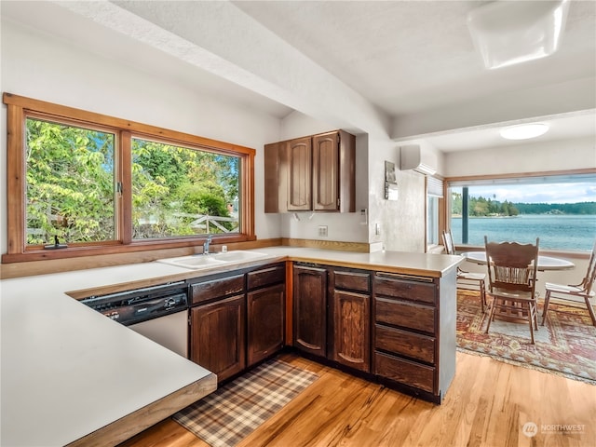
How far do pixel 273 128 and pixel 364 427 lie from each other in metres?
2.94

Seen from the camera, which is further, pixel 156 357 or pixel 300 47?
pixel 300 47

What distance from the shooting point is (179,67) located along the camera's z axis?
2.41 meters

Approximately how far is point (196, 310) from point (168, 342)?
0.24 m

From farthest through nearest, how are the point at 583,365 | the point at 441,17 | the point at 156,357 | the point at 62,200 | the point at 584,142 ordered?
the point at 584,142 > the point at 583,365 > the point at 62,200 > the point at 441,17 > the point at 156,357

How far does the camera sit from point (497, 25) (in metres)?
1.59

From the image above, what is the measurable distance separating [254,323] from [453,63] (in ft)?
8.06

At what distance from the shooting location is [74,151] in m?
2.15

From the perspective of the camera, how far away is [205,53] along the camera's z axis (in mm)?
1571

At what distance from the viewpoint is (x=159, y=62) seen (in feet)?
7.61

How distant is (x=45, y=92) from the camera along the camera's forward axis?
6.35 feet

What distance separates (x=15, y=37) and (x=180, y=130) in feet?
3.61

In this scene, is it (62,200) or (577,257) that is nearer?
(62,200)

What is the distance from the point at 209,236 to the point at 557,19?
2774 mm

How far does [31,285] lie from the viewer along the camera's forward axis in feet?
5.40

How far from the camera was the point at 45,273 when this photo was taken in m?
1.92

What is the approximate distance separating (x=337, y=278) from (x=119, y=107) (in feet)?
6.81

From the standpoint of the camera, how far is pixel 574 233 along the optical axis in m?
4.54

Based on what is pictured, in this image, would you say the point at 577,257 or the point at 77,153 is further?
the point at 577,257

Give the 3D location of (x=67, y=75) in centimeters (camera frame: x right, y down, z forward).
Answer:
(-150, -96, 202)

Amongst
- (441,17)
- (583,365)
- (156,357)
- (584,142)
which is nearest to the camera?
(156,357)

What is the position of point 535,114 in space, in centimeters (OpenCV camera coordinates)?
(197, -91, 256)

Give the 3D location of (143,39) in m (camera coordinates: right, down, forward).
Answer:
(-0.72, -0.86, 1.45)
